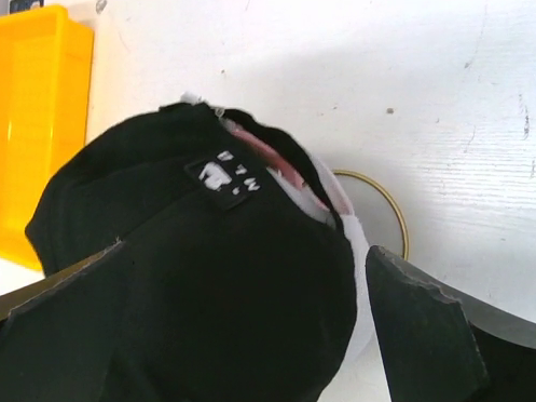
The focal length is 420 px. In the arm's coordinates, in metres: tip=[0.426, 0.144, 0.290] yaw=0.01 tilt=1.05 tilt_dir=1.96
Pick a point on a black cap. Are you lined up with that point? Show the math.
Black cap: pixel (238, 323)
Going straight down, the gripper lands at: (335, 246)
Offset right in the image ≈ -0.035 m
Offset up in the image ≈ -0.037 m
Image right, in the arm's axes = (cos(yaw), sin(yaw)) = (cos(0.01), sin(0.01)) = (1.000, 0.010)
Image up, in the arm's axes = (-sin(yaw), cos(yaw)) = (-0.010, 1.000)
Move = offset right · image right + offset up · image up = -0.035 · (1.000, 0.010) + (-0.037) · (-0.010, 1.000) = (-0.035, -0.037) m
New position = tip + move = (0.426, 0.144) + (-0.035, -0.037) = (0.391, 0.107) m
Distance to move = √((-0.035)² + (-0.037)²) = 0.051 m
Lined up (within 0.02 m)? 0.051 ≥ 0.02, so no
